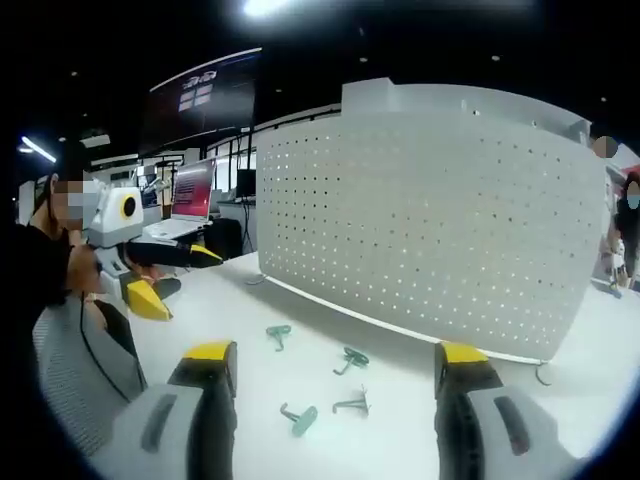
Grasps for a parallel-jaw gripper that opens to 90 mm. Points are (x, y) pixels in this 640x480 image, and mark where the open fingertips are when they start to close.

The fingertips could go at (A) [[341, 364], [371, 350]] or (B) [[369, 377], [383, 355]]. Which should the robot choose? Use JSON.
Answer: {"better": "A", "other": "misses"}

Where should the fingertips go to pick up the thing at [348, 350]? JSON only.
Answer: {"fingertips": [[336, 349], [379, 366]]}

